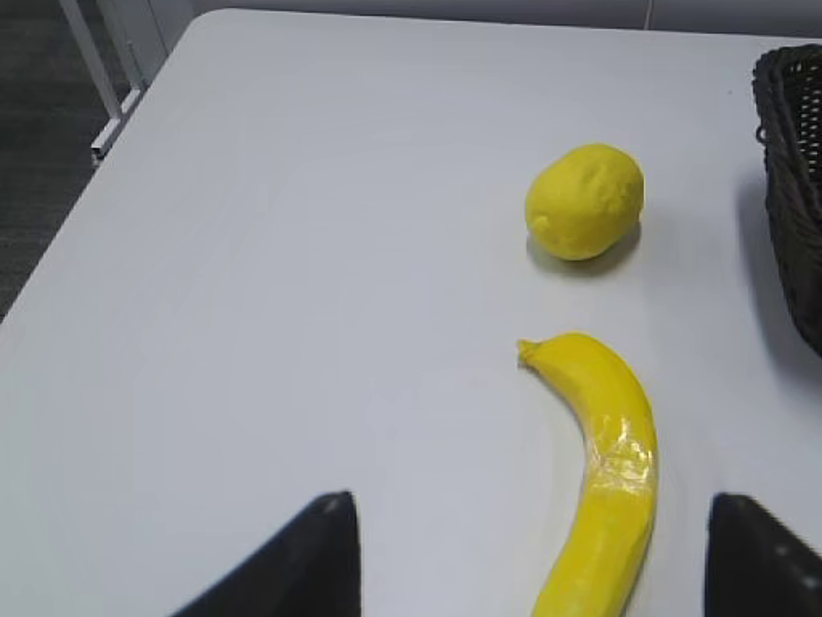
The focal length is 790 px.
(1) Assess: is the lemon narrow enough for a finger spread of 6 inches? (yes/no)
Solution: Yes
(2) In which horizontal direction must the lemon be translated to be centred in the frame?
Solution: Left
